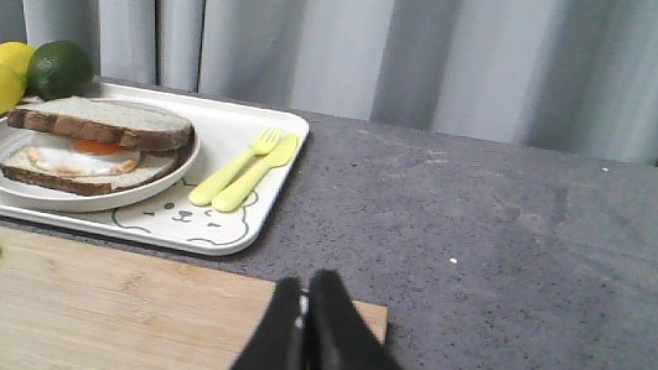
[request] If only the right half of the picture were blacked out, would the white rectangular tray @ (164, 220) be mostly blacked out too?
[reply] no
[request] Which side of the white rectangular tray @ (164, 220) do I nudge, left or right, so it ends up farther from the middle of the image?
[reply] right
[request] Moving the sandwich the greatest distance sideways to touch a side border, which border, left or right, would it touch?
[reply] right
